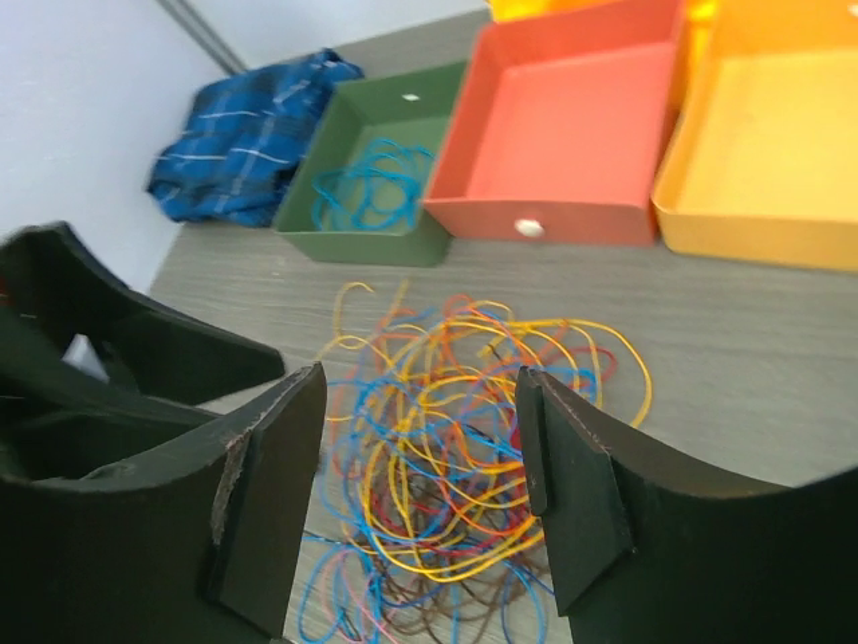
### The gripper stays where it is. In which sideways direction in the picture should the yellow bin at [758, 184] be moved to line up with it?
left

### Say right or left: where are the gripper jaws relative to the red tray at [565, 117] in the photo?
left

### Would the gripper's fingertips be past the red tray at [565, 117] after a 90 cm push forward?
yes

